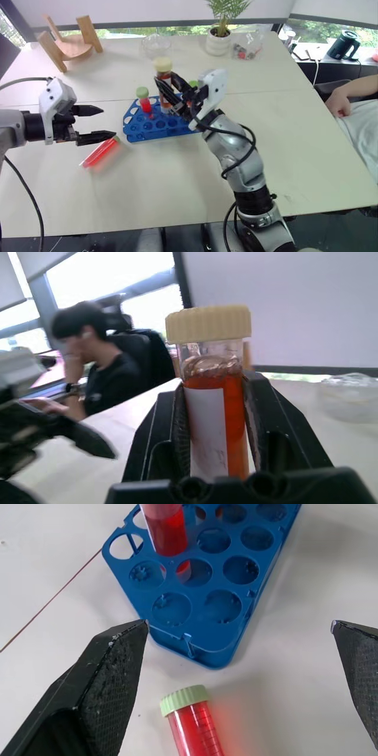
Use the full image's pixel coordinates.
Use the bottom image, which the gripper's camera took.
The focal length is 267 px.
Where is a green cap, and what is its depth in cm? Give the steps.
Location: (184, 699)
Edge pixels: (160, 707), (205, 690)
Apparent span = sqrt((205 - 160)^2 + (707 - 690)^2) = 48 px
Real span: about 3.1 cm
Distance = focal length * real span / apparent span = 267 * 3.1 / 48 = 17.2 cm
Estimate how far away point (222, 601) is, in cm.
20.0
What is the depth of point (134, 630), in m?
0.086
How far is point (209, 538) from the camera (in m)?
0.221
